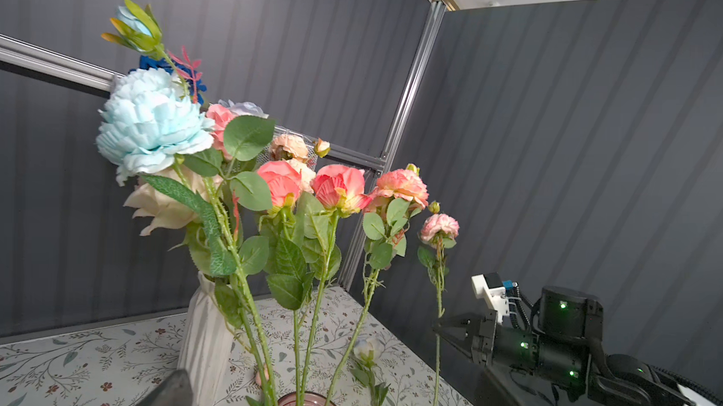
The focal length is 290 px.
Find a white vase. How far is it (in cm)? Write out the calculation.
Position in the image: (209, 338)
Edges: (183, 338), (231, 347)
Size in the image = sqrt((231 - 183)**2 + (347 - 338)**2) = 49 px
Physical size ~ 7.6 cm
Depth = focal length * physical size / size in the image = 290 * 7.6 / 49 = 45.0 cm
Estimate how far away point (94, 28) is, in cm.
45.6
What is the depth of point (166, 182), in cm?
20.1
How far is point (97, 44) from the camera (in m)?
0.47
